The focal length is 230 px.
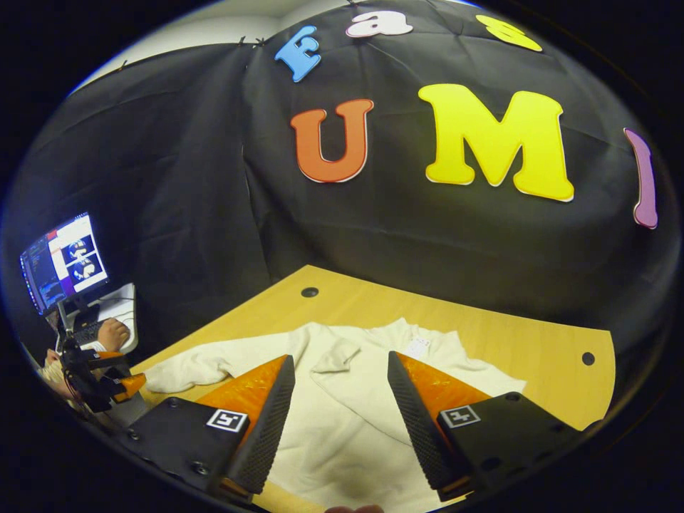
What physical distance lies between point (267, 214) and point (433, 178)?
706 mm

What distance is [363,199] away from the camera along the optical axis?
660 mm

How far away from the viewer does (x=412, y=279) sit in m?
0.670

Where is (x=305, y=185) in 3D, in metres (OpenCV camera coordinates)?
(-0.129, -0.285, 0.767)

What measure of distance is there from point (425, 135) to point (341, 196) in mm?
333

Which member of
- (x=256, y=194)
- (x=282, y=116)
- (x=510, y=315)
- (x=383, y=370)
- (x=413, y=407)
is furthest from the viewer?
(x=256, y=194)

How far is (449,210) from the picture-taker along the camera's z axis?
521 mm

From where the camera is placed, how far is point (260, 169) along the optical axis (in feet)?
2.824

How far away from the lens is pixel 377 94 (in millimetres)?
481

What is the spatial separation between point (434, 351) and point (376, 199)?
0.476 metres

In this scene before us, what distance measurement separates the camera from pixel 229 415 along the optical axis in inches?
2.37

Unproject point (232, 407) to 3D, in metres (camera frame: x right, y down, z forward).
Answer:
(-0.049, 0.077, 0.072)

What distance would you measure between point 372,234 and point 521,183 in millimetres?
460

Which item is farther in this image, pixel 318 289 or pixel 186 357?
pixel 318 289

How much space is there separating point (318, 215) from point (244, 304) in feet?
1.397

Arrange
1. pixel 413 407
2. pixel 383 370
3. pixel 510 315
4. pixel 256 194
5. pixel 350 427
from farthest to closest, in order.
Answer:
pixel 256 194, pixel 510 315, pixel 383 370, pixel 350 427, pixel 413 407

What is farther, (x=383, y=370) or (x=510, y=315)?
(x=510, y=315)

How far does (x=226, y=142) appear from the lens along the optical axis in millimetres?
796

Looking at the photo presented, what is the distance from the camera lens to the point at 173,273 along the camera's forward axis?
2.860 ft

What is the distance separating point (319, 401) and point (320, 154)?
75.4cm

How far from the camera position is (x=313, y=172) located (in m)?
0.723

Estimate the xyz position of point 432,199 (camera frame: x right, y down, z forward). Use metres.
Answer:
(0.232, -0.167, 0.537)

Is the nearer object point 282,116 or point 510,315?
point 510,315
